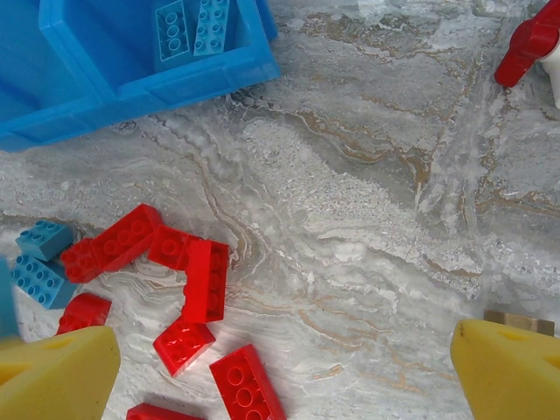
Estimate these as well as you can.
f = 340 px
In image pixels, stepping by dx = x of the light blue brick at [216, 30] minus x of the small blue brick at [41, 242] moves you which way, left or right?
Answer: right
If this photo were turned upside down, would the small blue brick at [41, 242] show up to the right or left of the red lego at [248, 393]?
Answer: right
